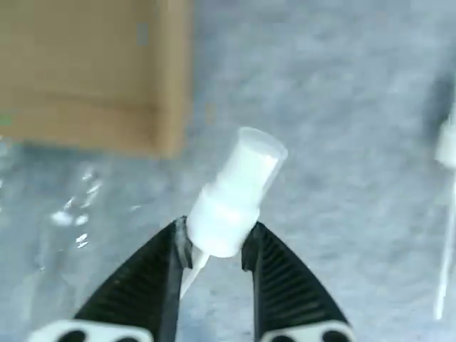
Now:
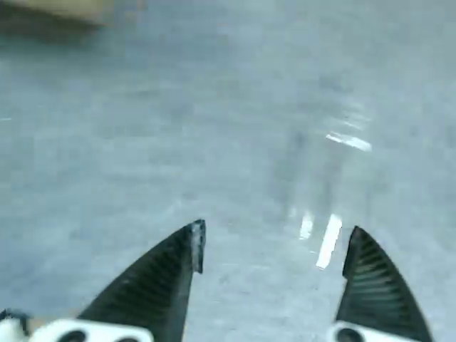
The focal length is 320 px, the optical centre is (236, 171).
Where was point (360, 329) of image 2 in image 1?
on the gripper
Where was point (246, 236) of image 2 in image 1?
[398, 291]
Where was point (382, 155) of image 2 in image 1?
out of view
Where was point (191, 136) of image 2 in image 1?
[337, 206]
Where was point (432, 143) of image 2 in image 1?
out of view
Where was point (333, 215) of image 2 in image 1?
out of view
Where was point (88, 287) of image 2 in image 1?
[236, 330]
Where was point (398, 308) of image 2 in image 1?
on the gripper
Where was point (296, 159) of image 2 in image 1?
out of view
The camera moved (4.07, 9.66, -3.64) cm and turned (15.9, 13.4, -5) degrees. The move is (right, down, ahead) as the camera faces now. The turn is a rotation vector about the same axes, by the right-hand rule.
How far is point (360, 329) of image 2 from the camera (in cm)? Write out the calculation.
Match in image 1: it moves with the camera, so can't triangulate
Estimated depth ≈ 7.6 cm
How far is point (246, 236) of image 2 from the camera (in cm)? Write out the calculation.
Match in image 1: (398, 291)
Lens distortion: small
With the camera's turn undone = (398, 291) rotated by (-15.9, -13.4, 5) degrees = (314, 403)
Shift in y = 403 - 236 = 167 px
Pixels from centre = 403 - 171 = 232 px
Depth = (focal length × move down - pixels from centre × move ahead) / shift = (320 × 9.66 - 232 × (-3.64)) / 167 = (3091.2 - (-844.48)) / 167 = 3935.68 / 167 = 23.6 cm
